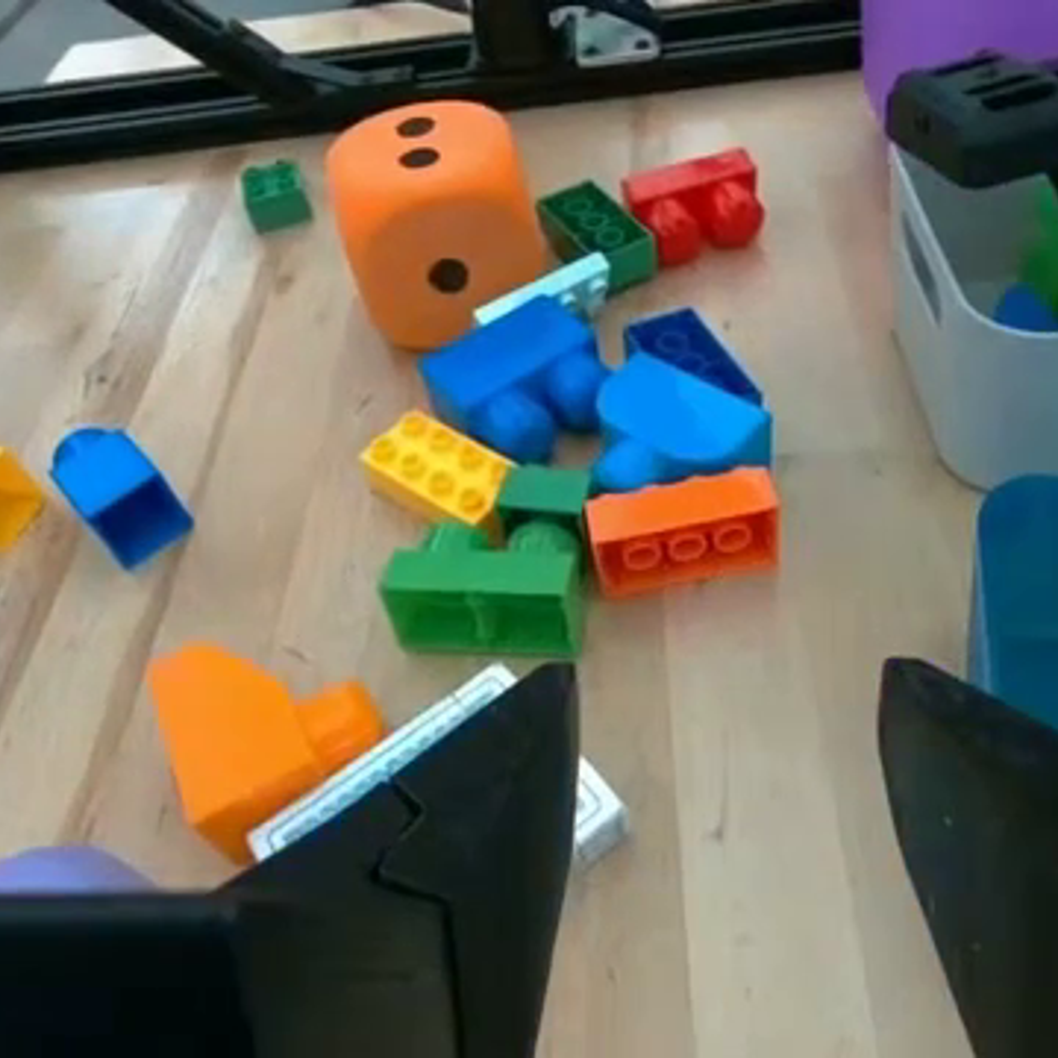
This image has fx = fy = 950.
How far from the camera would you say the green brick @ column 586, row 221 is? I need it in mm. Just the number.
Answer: 451
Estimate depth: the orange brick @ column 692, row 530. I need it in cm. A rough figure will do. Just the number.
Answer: 32
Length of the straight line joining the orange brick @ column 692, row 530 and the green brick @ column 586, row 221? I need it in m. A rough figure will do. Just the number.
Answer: 0.20
